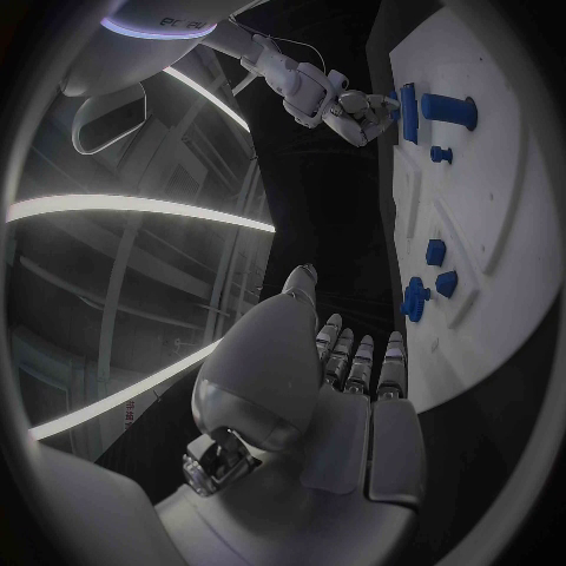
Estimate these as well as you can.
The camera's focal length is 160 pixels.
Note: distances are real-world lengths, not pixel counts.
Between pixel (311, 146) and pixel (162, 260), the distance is 214.7 cm.
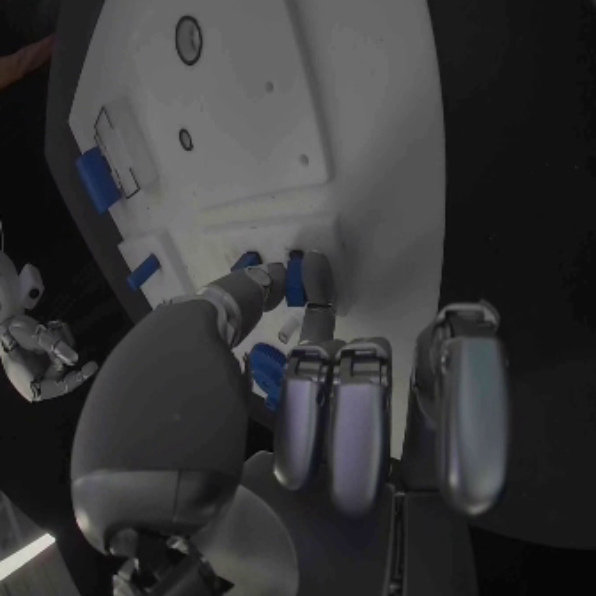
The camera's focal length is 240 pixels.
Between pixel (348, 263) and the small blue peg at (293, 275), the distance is 3.1 cm.
